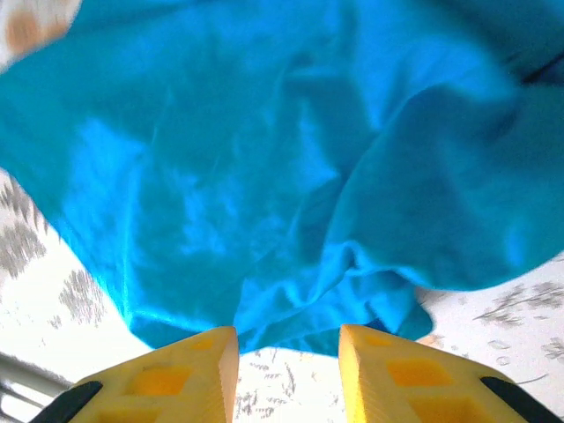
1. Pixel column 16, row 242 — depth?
33.7 cm.
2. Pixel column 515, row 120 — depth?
16.7 cm.
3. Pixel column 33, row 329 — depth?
34.3 cm.
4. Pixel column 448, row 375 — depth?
6.5 cm.
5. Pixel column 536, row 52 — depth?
16.9 cm.
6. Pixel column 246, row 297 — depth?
24.1 cm.
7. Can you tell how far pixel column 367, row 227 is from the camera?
18.4 cm.
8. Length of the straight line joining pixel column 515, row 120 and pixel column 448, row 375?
15.1 cm.
